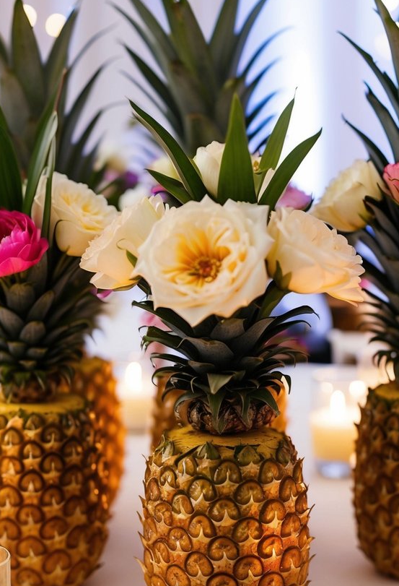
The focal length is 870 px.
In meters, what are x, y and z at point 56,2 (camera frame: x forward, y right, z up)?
(3.98, -0.65, 1.32)

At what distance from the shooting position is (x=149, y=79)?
3.99 ft

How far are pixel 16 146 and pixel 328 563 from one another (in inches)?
27.4

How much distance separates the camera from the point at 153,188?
4.29ft

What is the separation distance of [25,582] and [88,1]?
3.43m

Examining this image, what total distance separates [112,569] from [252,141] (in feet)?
2.24

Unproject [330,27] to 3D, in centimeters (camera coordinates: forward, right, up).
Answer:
(383, 58, 117)

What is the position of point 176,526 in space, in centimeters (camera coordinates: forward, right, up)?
(86, -2, -23)

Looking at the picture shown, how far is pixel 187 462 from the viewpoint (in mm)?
858

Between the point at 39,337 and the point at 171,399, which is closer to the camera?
the point at 39,337

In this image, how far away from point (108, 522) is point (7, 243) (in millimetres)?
522

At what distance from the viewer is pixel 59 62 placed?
3.91ft

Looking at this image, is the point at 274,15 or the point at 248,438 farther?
the point at 274,15

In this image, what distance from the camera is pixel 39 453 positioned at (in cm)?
101

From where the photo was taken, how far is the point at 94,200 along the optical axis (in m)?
1.04

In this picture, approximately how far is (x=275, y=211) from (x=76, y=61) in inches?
24.6

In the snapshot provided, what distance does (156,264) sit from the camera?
756 mm

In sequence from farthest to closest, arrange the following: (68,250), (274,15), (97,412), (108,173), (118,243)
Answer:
1. (274,15)
2. (108,173)
3. (97,412)
4. (68,250)
5. (118,243)

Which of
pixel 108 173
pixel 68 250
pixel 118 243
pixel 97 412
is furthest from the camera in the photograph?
pixel 108 173

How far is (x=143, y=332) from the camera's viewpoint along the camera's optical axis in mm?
2464

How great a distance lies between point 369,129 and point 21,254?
312 cm

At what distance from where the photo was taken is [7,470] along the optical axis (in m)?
1.01

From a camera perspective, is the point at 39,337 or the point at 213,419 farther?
the point at 39,337
